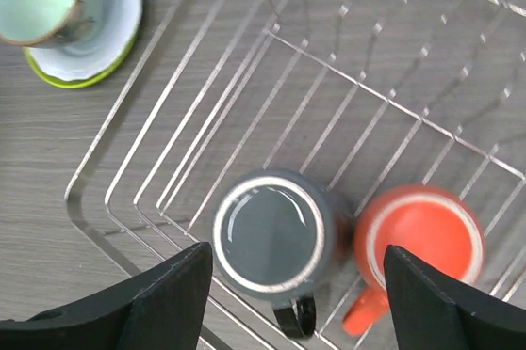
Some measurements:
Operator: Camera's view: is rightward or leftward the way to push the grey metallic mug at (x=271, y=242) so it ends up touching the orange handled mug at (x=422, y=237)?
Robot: rightward
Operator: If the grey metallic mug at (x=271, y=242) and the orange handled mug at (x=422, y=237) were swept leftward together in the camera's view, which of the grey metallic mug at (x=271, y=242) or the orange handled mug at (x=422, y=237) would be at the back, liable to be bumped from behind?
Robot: the orange handled mug
